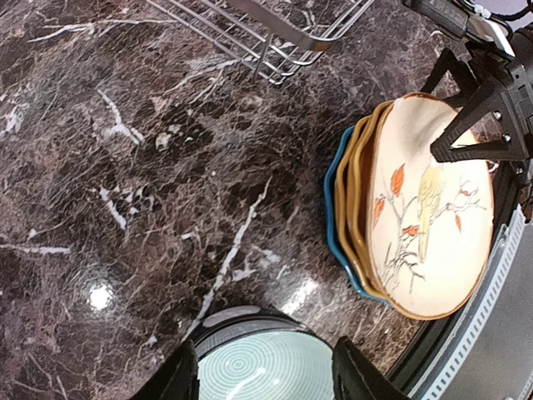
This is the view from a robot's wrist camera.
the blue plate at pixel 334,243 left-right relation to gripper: right
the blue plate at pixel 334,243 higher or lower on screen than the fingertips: higher
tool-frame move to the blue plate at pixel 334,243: right by 0.058 m / down by 0.038 m / forward by 0.133 m
